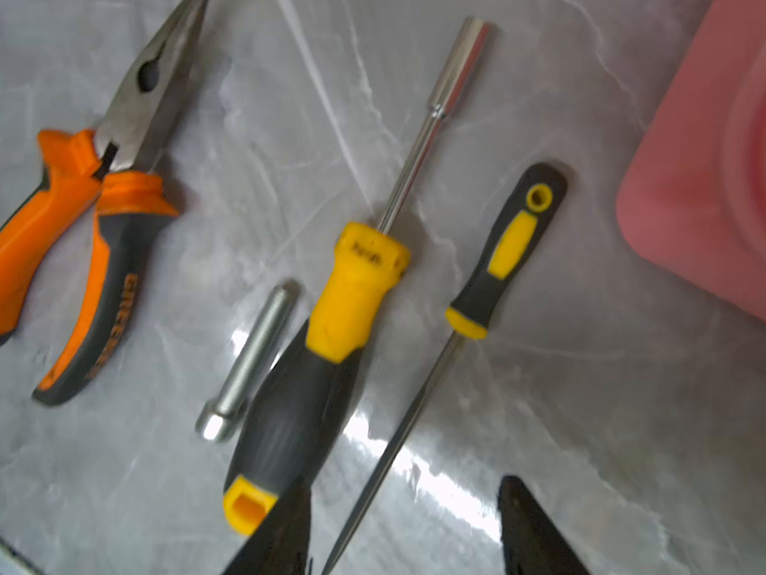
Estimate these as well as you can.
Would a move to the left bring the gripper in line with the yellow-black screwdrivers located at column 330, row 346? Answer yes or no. Yes
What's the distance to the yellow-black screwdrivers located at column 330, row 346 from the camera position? ~13.0 cm
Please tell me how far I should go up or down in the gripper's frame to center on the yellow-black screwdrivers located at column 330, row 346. Up: 1.2 cm
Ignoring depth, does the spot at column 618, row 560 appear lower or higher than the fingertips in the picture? Lower
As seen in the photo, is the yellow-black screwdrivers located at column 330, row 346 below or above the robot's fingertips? Above
